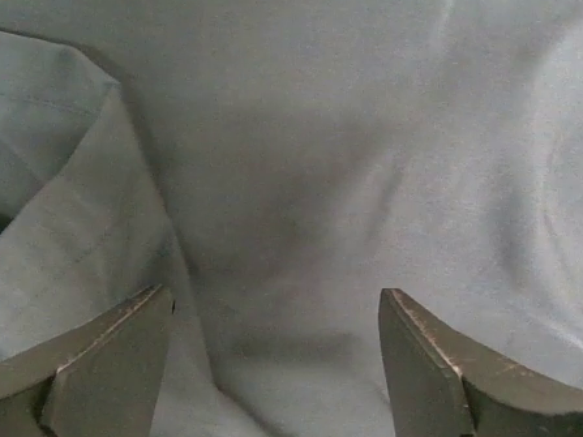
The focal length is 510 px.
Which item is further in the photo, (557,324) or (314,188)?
(557,324)

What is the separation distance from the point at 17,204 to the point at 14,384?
91mm

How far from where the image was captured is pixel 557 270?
21.5cm

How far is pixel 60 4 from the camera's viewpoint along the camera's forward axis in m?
0.14

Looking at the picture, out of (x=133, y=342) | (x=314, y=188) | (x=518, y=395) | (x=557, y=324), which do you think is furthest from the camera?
(x=557, y=324)

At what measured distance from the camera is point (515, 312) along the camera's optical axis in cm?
22.3

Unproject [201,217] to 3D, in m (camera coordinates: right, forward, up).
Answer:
(-0.031, 0.175, 0.000)

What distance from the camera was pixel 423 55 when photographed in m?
0.16

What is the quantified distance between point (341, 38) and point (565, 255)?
13.3 centimetres

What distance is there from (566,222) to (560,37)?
0.07 metres

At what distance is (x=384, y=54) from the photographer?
6.24 inches

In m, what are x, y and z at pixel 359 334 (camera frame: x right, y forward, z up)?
(0.028, 0.212, -0.048)

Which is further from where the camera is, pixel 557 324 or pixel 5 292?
pixel 557 324

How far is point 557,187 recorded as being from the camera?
194 mm

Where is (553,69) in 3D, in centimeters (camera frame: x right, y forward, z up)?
(8.7, 17.0, 4.9)

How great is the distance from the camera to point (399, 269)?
0.20m

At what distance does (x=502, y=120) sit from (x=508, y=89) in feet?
0.04

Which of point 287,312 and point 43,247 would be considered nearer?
point 43,247

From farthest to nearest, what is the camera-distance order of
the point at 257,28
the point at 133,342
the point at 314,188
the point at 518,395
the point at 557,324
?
1. the point at 557,324
2. the point at 314,188
3. the point at 257,28
4. the point at 133,342
5. the point at 518,395

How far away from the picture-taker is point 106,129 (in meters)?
0.15

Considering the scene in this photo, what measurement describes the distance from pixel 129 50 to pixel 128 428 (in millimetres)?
101

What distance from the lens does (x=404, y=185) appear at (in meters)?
0.18

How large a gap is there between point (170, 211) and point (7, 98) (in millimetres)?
58
